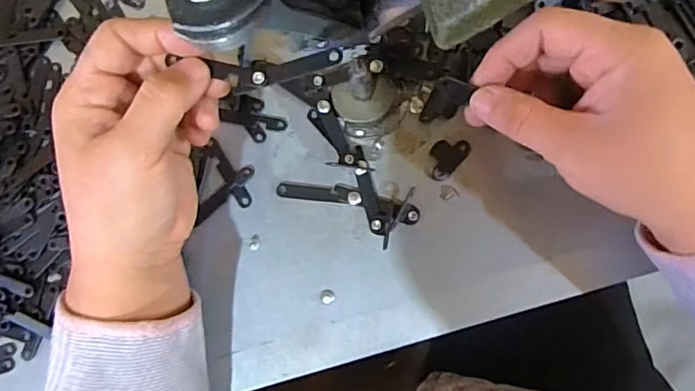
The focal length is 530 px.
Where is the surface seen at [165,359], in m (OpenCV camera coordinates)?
(-0.091, 0.082, 0.265)

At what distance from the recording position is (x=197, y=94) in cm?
24.3

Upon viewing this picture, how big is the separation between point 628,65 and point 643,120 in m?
0.024

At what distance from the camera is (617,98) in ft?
0.725

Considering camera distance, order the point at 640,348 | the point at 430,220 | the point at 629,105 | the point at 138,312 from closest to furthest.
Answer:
the point at 629,105, the point at 138,312, the point at 430,220, the point at 640,348

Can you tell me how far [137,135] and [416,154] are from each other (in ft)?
0.544

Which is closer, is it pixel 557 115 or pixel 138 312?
pixel 557 115

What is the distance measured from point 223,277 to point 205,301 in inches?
0.76

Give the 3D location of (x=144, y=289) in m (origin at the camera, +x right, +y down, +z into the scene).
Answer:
(-0.099, 0.046, 0.258)

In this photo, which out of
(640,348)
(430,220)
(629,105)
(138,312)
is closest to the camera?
(629,105)

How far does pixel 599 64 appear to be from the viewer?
0.745 ft

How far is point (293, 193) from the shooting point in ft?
1.085

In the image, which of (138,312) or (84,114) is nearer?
(84,114)

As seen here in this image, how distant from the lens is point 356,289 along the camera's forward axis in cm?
32.2

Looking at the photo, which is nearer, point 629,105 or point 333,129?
point 629,105

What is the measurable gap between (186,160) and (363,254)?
117mm

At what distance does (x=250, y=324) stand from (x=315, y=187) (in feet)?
0.310

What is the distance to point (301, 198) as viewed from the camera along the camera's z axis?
331 mm

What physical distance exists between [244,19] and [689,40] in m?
0.286

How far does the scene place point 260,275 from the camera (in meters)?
0.333

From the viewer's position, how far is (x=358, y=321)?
32.0 centimetres

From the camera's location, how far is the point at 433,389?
17.37 inches

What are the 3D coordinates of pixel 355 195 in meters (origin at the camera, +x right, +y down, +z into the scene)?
(0.005, 0.000, 0.326)
